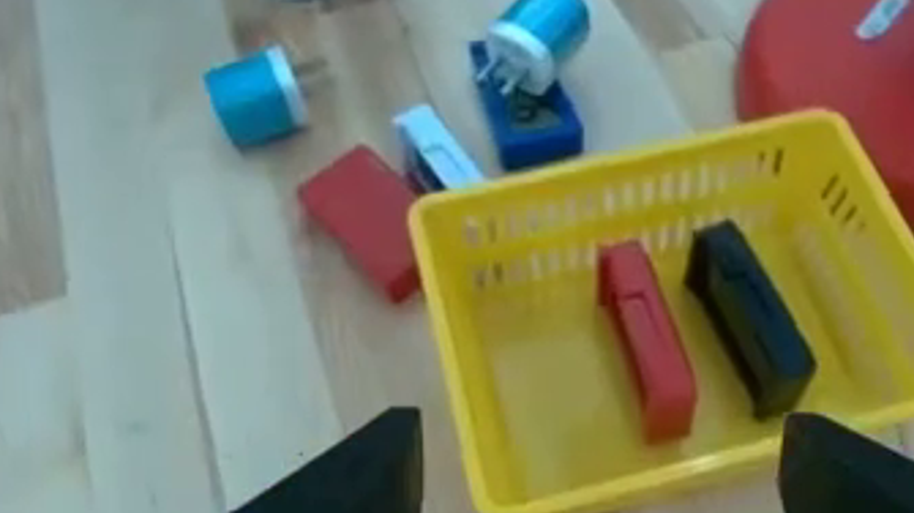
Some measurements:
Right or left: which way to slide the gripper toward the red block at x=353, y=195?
Left for the red block at x=353, y=195.

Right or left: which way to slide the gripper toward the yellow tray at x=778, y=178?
Right for the yellow tray at x=778, y=178.

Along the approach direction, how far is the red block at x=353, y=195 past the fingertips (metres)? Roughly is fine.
Looks like 0.24 metres.

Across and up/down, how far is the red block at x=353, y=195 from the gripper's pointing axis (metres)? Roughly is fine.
Shift 0.08 metres left and 0.03 metres down.

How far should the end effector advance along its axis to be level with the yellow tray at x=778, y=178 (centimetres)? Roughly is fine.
I'd say 22 centimetres.

